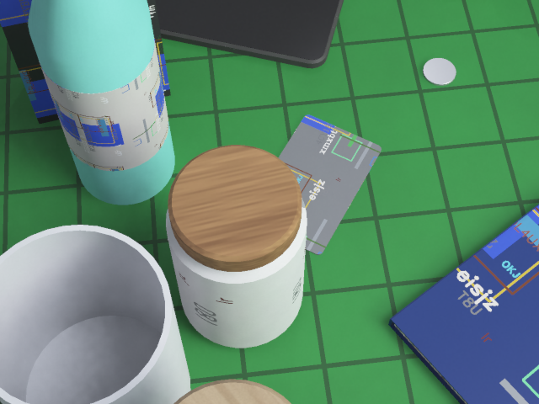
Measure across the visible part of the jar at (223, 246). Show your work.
Real size: about 6.6 cm
Edges: (169, 246), (305, 246)
Size in the image = 305 - 169 = 136 px
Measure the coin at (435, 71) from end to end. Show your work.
Real size: about 2.1 cm
Edges: (423, 71), (456, 71)
Size in the image = 456 - 423 = 33 px
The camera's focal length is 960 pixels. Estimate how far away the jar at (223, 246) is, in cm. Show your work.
Distance from the camera = focal length * real size / size in the image = 960 * 6.6 / 136 = 46.6 cm
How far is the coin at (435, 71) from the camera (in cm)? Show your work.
Distance from the camera = focal length * real size / size in the image = 960 * 2.1 / 33 = 61.1 cm
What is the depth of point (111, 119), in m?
0.504
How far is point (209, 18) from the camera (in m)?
0.644
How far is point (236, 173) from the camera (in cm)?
46.4
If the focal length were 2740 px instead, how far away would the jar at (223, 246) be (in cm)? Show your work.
Distance from the camera = focal length * real size / size in the image = 2740 * 6.6 / 136 = 133.0 cm
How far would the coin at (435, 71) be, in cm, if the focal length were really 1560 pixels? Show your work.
Distance from the camera = focal length * real size / size in the image = 1560 * 2.1 / 33 = 99.3 cm
